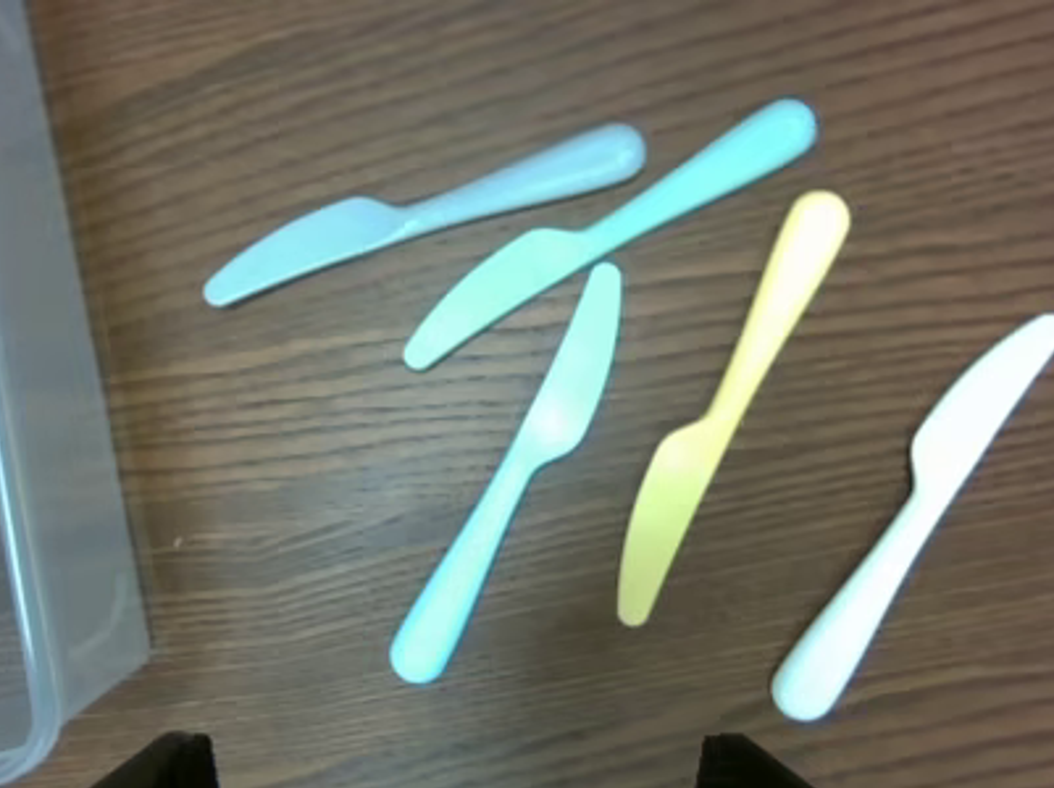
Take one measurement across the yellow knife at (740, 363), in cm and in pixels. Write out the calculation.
Physical span ≈ 16.8 cm
Opposite edges: (617, 601), (829, 193)
Apparent span = √((829 − 617)² + (601 − 193)²) = 460 px
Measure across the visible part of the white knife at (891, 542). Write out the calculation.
Physical span ≈ 17.0 cm
Opposite edges: (784, 714), (1033, 318)
Apparent span = √((1033 − 784)² + (714 − 318)²) = 468 px
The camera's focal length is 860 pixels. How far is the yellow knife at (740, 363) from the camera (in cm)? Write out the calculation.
Depth = focal length × physical span / apparent span = 860 × 16.8 / 460 = 31.4 cm
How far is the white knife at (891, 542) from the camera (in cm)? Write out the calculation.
Depth = focal length × physical span / apparent span = 860 × 17.0 / 468 = 31.2 cm
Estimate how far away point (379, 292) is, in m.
0.329
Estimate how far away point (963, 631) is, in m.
0.311
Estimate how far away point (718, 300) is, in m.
0.319
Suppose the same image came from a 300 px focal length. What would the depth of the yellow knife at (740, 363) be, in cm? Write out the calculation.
Depth = focal length × physical span / apparent span = 300 × 16.8 / 460 = 11.0 cm
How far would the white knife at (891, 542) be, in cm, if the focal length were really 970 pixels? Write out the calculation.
Depth = focal length × physical span / apparent span = 970 × 17.0 / 468 = 35.2 cm
